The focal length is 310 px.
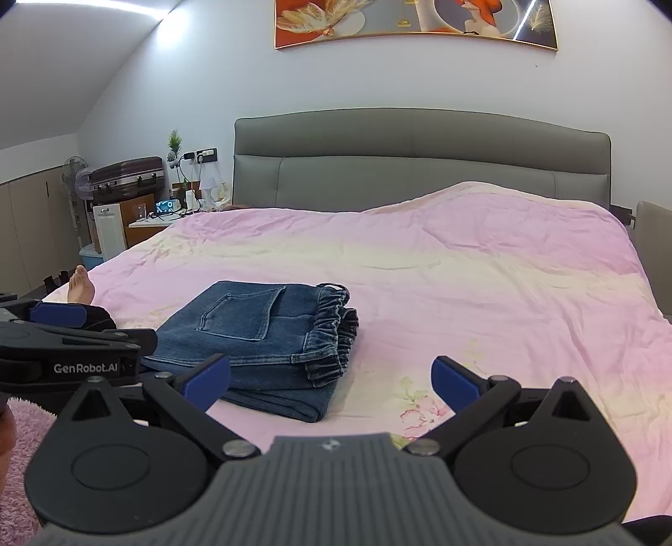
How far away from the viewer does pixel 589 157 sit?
3.134 feet

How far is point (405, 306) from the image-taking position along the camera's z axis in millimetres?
577

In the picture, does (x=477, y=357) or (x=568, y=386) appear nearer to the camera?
(x=568, y=386)

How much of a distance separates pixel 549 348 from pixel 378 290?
0.354 metres

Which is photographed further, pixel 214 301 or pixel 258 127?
pixel 258 127

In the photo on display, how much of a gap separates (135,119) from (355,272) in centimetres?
222.4

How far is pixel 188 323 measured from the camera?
1.562 ft

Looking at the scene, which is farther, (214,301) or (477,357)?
(214,301)

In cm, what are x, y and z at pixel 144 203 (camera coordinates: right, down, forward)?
(-121.1, -50.5, 169.7)

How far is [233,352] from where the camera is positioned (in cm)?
38.3

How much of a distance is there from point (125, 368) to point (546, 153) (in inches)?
58.42

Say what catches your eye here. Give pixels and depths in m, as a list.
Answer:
- bedcover (482, 273): 0.683 m

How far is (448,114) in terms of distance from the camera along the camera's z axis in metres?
1.161

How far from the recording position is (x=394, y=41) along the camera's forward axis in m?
1.161

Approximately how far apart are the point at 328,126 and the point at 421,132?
0.428m

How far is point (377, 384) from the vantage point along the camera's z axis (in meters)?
0.403

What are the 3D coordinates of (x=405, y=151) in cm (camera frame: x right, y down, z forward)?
(30.8, -56.6, 124.8)

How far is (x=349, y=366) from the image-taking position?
1.427ft
